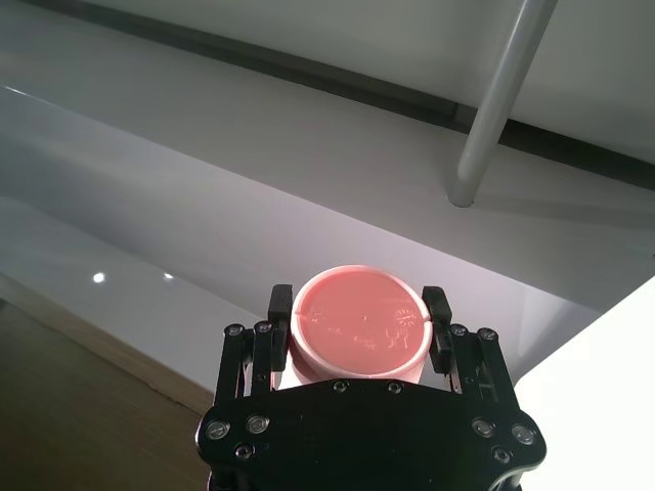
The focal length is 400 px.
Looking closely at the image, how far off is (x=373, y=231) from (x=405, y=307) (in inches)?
21.70

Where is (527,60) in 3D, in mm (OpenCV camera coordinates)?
(275, -263, 556)

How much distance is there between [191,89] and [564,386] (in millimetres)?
977

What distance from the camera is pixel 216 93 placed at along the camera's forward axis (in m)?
0.974

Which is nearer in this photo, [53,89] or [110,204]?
[53,89]

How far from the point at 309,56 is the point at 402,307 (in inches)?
37.36

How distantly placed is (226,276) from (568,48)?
0.906 m

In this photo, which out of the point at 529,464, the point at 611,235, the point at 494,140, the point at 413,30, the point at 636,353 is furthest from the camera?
the point at 413,30

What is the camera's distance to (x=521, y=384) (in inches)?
28.54

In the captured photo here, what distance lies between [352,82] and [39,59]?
819 millimetres

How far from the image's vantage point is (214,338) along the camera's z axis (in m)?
1.137

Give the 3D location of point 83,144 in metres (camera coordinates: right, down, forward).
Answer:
(-0.593, -0.253, 0.962)

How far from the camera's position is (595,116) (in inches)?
29.75

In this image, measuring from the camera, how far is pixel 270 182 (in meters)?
0.759

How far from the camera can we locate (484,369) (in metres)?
0.133

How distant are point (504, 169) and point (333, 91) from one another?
1.499ft

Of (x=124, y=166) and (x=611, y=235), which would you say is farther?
(x=124, y=166)

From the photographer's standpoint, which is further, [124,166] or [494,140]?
[124,166]

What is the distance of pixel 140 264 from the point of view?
4.219 feet

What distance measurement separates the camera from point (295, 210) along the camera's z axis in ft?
2.499

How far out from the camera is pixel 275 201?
770 millimetres

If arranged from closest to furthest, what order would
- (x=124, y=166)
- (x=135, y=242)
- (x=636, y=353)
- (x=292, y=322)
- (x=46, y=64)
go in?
1. (x=292, y=322)
2. (x=636, y=353)
3. (x=124, y=166)
4. (x=46, y=64)
5. (x=135, y=242)

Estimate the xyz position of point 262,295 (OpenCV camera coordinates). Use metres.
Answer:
(-0.178, 0.119, 1.067)
